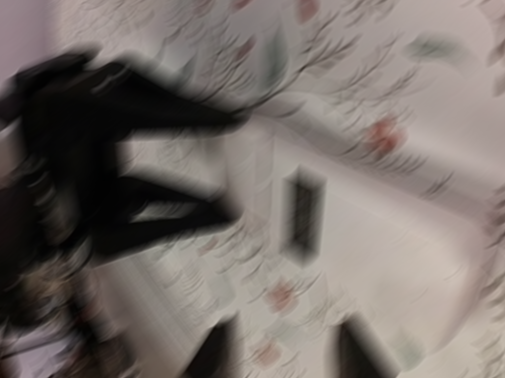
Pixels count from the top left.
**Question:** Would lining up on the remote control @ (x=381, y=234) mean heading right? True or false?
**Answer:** True

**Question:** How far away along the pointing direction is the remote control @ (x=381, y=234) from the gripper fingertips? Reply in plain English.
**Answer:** 39 mm or so.

